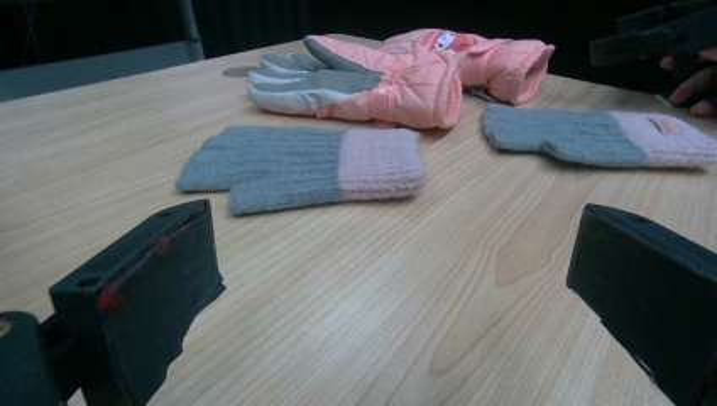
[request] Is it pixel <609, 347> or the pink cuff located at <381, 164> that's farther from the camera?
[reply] The pink cuff located at <381, 164>
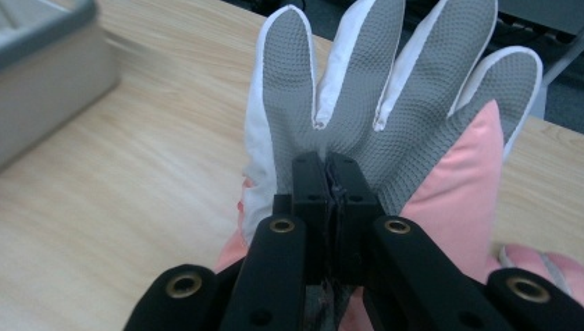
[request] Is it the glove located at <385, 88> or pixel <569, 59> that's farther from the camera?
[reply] Pixel <569, 59>
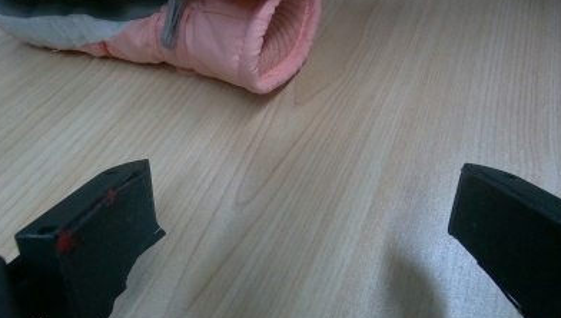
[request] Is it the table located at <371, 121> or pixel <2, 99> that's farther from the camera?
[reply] Pixel <2, 99>
